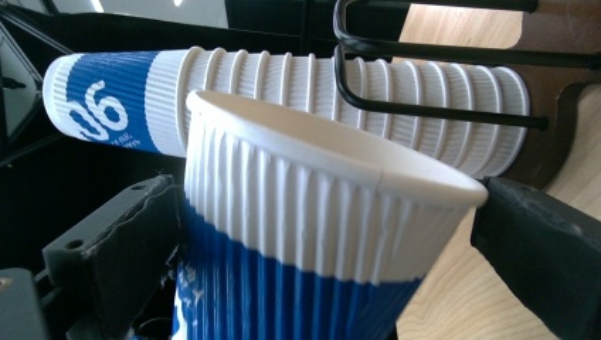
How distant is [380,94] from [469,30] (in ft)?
0.537

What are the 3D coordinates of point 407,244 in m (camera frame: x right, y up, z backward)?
(0.021, -0.015, -0.061)

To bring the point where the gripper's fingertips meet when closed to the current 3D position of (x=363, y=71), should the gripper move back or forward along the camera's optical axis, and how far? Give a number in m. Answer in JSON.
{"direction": "forward", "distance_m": 0.075}

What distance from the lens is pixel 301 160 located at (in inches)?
2.12

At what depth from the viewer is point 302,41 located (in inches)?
49.32

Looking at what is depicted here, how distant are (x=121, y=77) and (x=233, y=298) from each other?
17.2cm

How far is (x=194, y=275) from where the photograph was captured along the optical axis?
7.7 cm

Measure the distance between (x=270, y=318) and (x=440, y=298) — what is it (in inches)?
11.48

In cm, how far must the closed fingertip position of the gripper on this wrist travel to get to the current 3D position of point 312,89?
8.7

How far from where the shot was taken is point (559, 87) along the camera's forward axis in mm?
163

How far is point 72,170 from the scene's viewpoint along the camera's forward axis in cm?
136.7

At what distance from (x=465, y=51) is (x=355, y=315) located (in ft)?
0.424

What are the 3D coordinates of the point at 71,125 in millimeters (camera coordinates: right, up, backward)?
(-147, 29, -198)

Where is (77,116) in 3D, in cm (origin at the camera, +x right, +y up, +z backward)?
(-14.0, 3.3, -19.3)

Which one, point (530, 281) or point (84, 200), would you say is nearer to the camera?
point (530, 281)

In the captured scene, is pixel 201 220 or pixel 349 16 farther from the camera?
pixel 349 16

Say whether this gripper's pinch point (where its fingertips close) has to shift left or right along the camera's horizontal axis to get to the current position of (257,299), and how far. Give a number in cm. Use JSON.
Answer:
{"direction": "left", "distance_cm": 1.8}

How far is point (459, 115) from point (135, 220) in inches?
6.55

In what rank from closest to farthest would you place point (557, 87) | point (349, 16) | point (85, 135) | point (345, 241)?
point (345, 241), point (557, 87), point (85, 135), point (349, 16)

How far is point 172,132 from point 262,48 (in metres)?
1.192

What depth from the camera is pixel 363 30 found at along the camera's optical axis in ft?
4.345

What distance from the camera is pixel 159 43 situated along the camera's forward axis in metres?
1.270

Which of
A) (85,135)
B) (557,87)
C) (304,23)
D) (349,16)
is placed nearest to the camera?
(557,87)

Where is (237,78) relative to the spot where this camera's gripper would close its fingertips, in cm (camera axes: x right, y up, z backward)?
(-4.6, 6.0, -7.0)

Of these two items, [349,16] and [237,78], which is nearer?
[237,78]

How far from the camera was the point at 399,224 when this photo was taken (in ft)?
0.189

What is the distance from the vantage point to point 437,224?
0.060m
